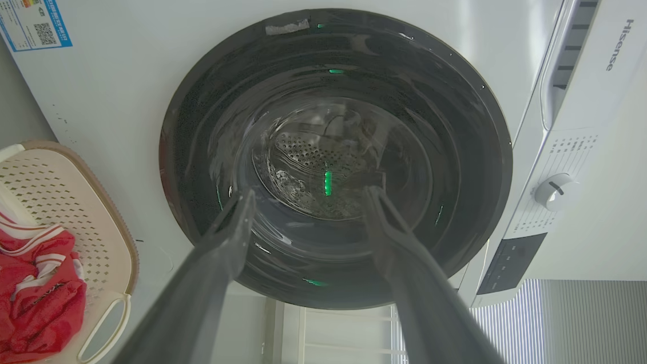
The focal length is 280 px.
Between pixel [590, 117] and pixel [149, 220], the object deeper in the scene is pixel [149, 220].
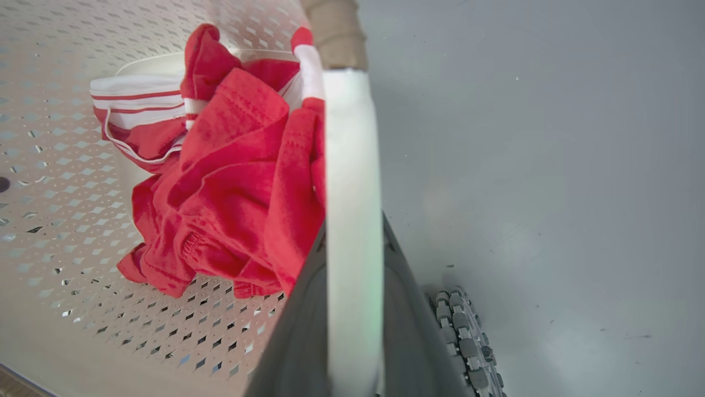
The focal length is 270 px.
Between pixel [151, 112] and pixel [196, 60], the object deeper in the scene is pixel [151, 112].
